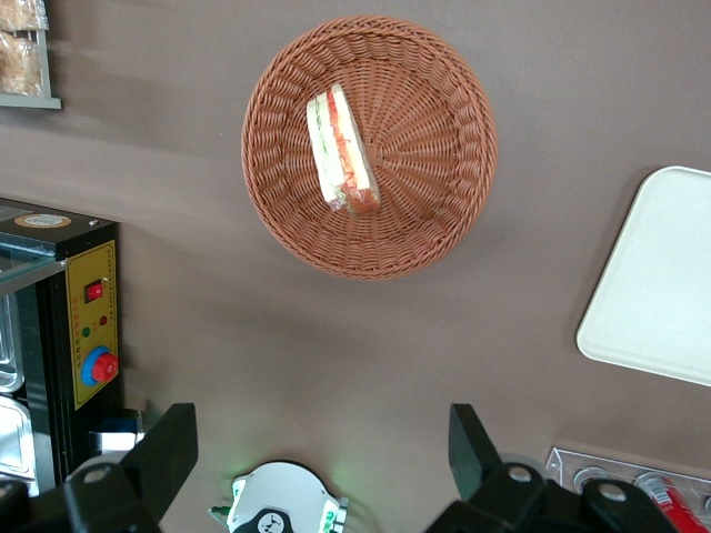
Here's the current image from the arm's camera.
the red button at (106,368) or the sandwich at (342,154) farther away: The red button.
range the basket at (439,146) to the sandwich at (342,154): 5.3 in.
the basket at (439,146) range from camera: 20.3 in.
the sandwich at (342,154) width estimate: 2.1 in.
